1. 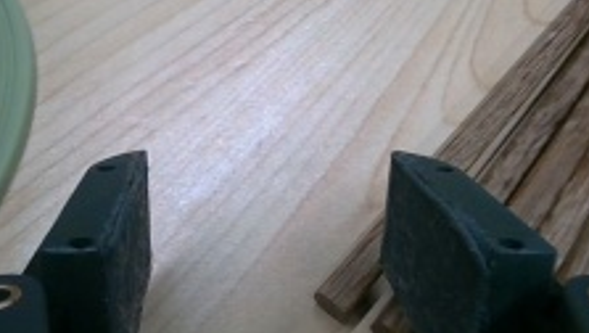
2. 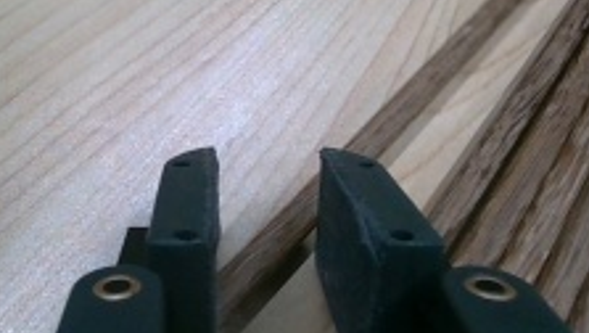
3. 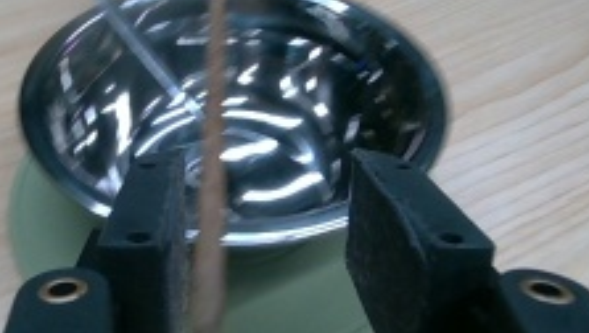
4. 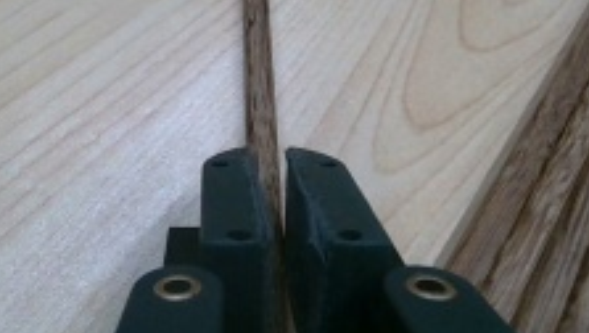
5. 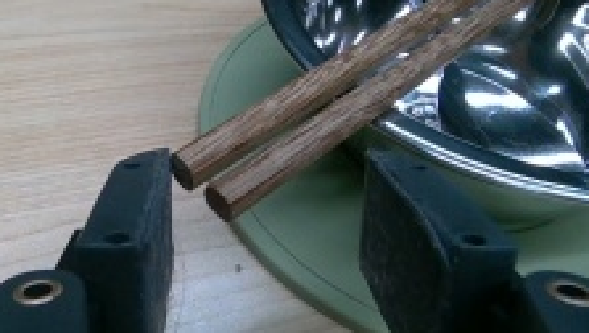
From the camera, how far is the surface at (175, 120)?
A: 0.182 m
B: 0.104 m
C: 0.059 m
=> A
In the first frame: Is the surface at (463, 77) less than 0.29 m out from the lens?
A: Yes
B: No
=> A
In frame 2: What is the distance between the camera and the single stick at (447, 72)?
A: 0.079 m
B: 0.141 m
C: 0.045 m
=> B
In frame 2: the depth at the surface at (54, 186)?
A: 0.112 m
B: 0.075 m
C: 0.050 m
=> A
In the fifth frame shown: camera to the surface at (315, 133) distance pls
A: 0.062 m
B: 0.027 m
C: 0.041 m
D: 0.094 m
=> D
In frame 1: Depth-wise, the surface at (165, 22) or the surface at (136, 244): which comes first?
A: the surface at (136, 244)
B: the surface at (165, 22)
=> A
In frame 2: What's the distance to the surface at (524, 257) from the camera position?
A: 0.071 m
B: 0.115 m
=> B
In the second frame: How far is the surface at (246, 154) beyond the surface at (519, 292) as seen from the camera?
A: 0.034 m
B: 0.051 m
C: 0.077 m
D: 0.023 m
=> B
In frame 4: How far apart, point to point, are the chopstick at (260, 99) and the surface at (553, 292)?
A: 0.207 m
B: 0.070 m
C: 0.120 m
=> B
